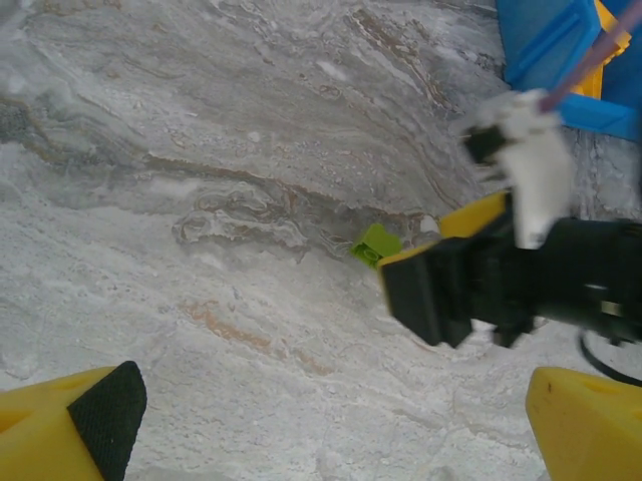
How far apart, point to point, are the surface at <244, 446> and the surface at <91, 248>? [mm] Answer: 175
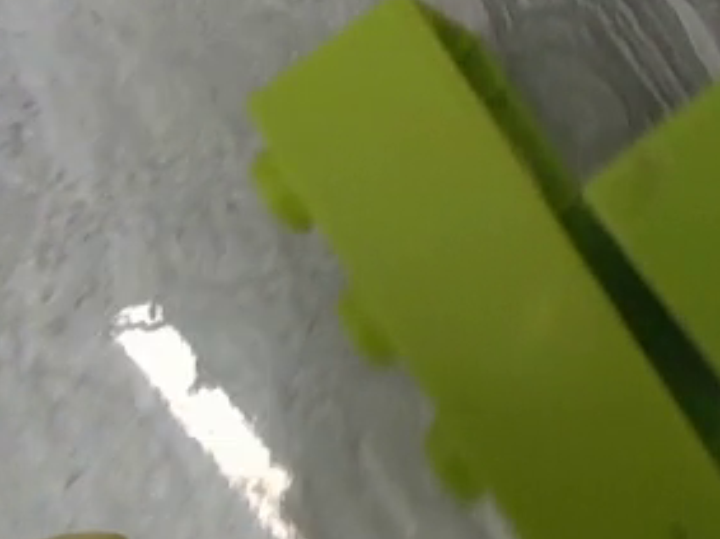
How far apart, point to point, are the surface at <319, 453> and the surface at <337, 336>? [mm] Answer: 15
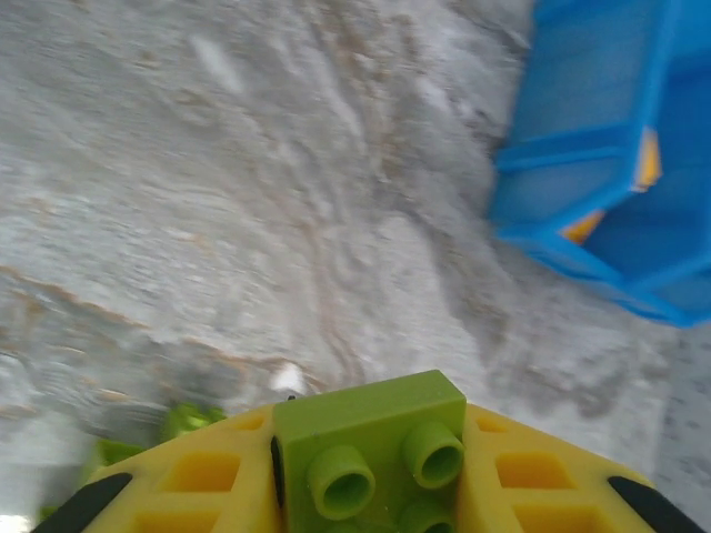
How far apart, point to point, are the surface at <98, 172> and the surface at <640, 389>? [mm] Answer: 620
